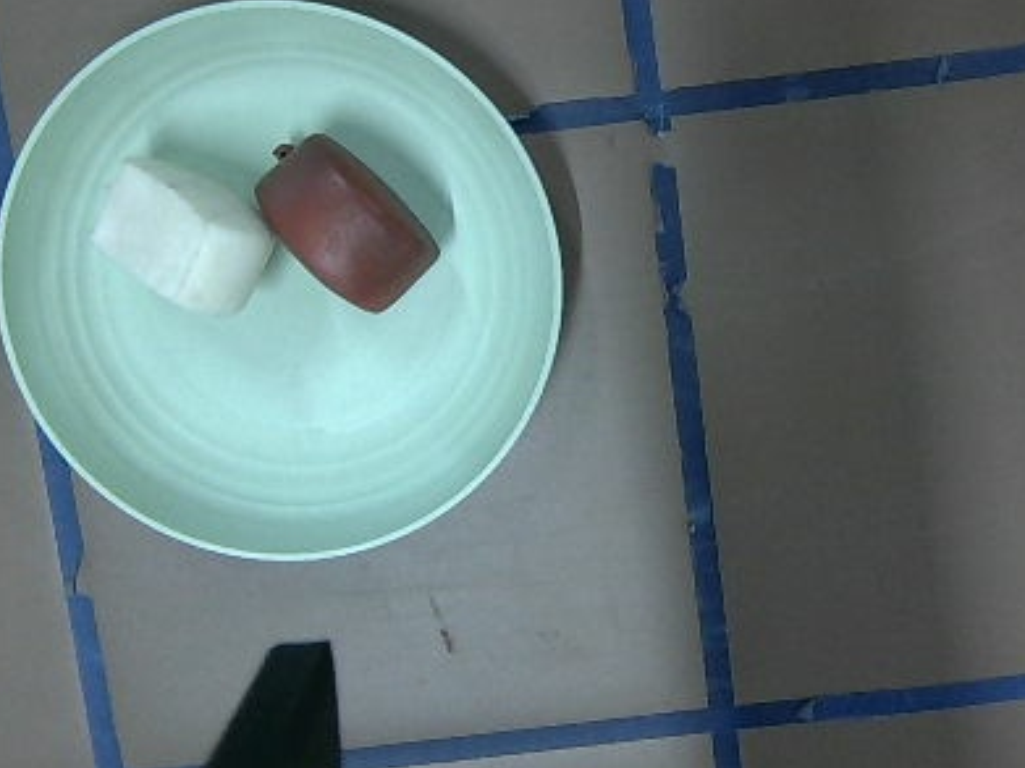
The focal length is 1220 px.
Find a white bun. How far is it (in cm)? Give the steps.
Pixel: (179, 231)
Opposite edges: (105, 198), (259, 275)
Size in pixels = sqrt((259 - 105)**2 + (275 - 198)**2) = 172 px
True size ~ 6.2 cm
Distance = focal length * true size / size in pixels = 1220 * 6.2 / 172 = 44.0 cm
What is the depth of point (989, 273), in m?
0.455
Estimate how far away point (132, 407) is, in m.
0.453
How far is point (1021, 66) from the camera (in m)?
0.445
